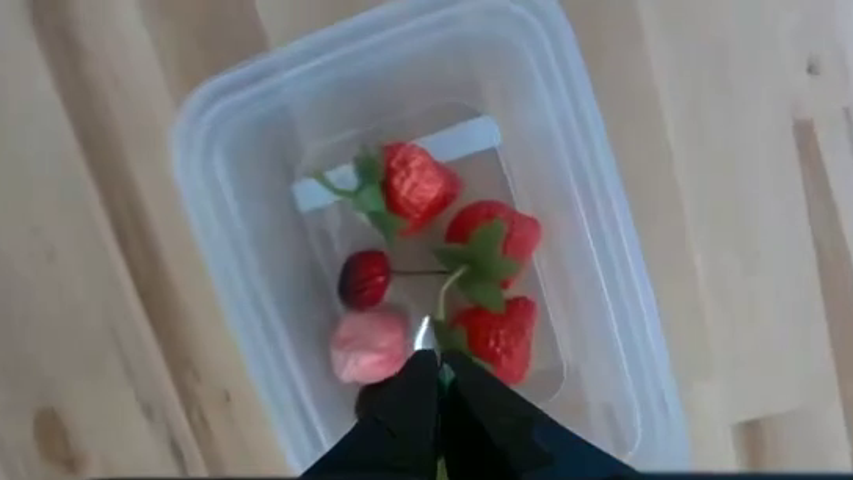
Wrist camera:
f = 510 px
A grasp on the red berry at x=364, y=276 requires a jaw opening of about 2.0cm.
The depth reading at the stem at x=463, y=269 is 18.5cm.
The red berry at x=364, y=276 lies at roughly 19.2cm from the camera.
